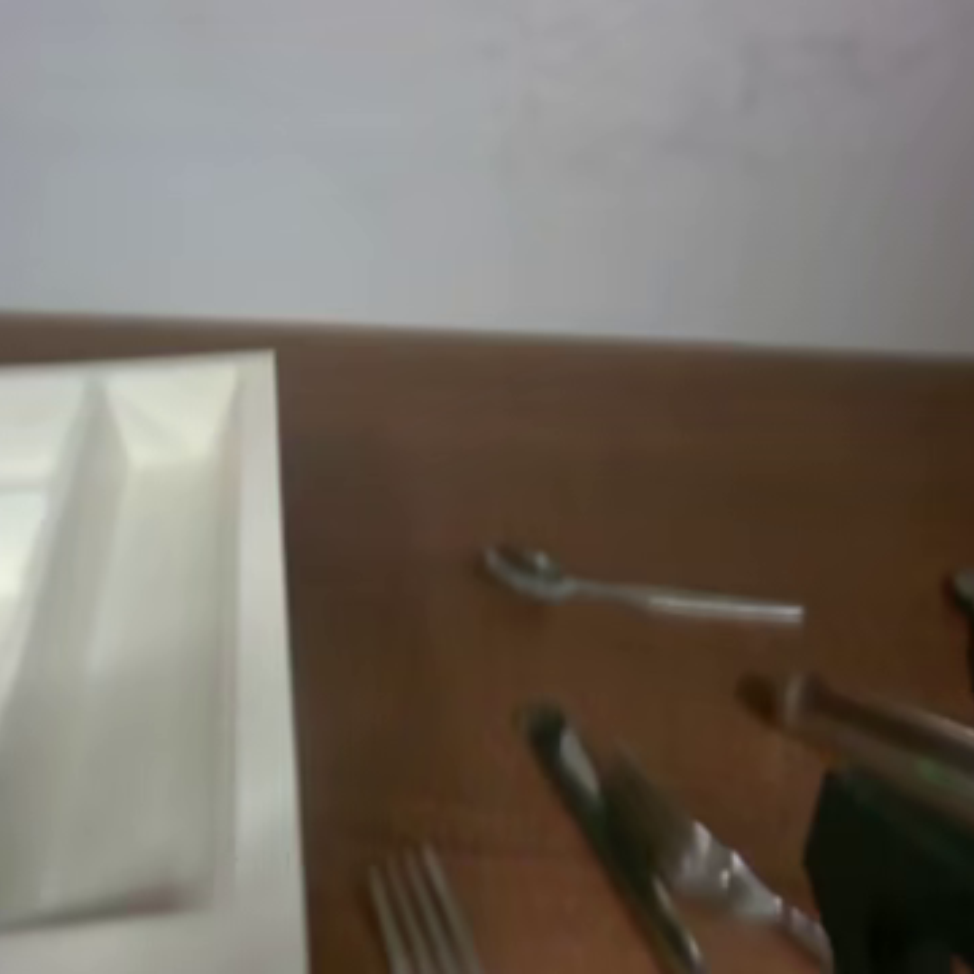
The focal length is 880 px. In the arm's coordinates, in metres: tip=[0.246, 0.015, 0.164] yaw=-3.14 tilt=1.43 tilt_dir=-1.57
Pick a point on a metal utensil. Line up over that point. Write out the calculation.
Metal utensil: at (523, 566)
Going straight down, the gripper lands: below the image
Offset right in the image: about 0.065 m
Offset up in the image: about 0.259 m
Image right, in the arm's axes = (cos(yaw), sin(yaw)) = (cos(-3.14), sin(-3.14)) = (-1.000, -0.002)
Image up, in the arm's axes = (-sin(yaw), cos(yaw)) = (0.002, -1.000)
Move = offset right * image right + offset up * image up = 0.065 * (-1.000, -0.002) + 0.259 * (0.002, -1.000) = (-0.064, -0.259) m
Target = tip + move = (0.246, 0.015) + (-0.064, -0.259) = (0.182, -0.244) m
Length of the move = sqrt((-0.064)^2 + (-0.259)^2) = 0.267 m
Lined up to begin with (within 0.02 m)? 0.267 >= 0.02, so no
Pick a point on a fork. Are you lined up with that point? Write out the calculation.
Fork: at (426, 934)
Going straight down, the gripper lands: below the image
Offset right in the image: about 0.014 m
Offset up in the image: about 0.086 m
Image right, in the arm's axes = (cos(yaw), sin(yaw)) = (cos(-3.14), sin(-3.14)) = (-1.000, -0.002)
Image up, in the arm's axes = (-sin(yaw), cos(yaw)) = (0.002, -1.000)
Move = offset right * image right + offset up * image up = 0.014 * (-1.000, -0.002) + 0.086 * (0.002, -1.000) = (-0.014, -0.086) m
Target = tip + move = (0.246, 0.015) + (-0.014, -0.086) = (0.232, -0.071) m
Length of the move = sqrt((-0.014)^2 + (-0.086)^2) = 0.087 m
Lined up (within 0.02 m)? 0.087 >= 0.02, so no
